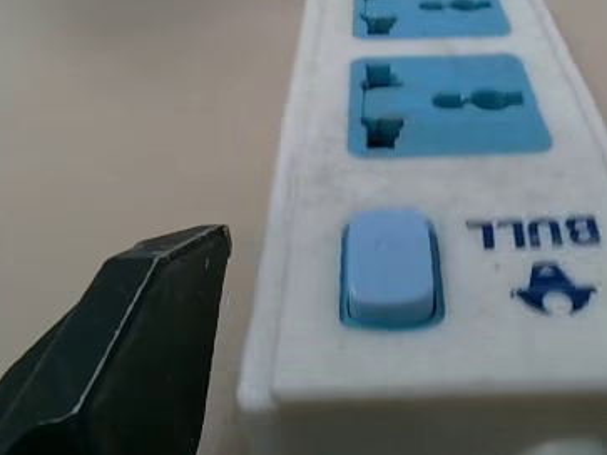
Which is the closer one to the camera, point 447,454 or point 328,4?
point 447,454

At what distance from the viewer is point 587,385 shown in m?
0.07

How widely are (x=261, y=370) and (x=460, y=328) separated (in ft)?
0.07

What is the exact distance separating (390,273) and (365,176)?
0.02m

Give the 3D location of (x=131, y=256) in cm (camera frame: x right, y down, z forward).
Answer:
(-2.0, 0.3, 8.3)

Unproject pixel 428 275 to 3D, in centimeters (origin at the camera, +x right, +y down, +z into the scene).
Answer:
(1.4, 0.5, 7.4)

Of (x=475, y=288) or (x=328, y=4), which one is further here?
(x=328, y=4)

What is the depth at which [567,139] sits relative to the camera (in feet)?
0.31

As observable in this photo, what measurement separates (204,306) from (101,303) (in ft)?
0.07

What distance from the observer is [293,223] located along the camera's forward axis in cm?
8.7

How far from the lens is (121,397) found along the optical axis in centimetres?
6.8

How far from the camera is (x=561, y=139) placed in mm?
95

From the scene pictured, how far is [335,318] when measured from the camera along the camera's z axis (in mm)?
74

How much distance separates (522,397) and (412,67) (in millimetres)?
68

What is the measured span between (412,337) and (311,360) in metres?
0.01

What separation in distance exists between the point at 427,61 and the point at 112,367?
7.8 cm

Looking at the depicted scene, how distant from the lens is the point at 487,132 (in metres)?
0.10

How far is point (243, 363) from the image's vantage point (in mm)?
72

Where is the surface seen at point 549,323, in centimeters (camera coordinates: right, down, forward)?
(2.7, 1.1, 7.0)

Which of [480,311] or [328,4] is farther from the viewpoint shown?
[328,4]

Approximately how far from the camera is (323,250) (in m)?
0.08
